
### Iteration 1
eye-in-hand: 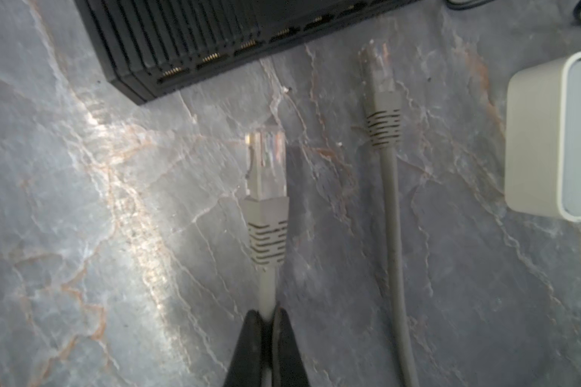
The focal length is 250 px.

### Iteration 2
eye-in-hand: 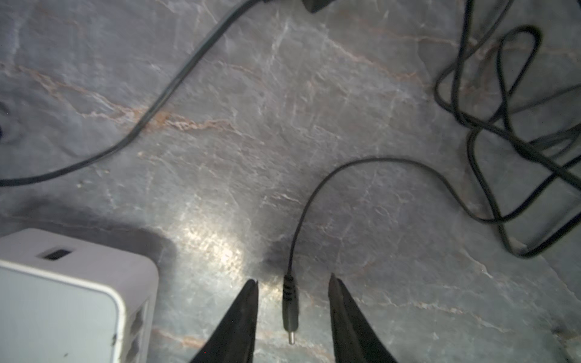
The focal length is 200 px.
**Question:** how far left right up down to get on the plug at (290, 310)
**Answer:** Go 0 cm left and 2 cm down.

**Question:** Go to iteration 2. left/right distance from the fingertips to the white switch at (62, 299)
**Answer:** My estimate is 9 cm left.

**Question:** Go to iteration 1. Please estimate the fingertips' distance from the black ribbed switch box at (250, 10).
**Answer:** My estimate: 10 cm.

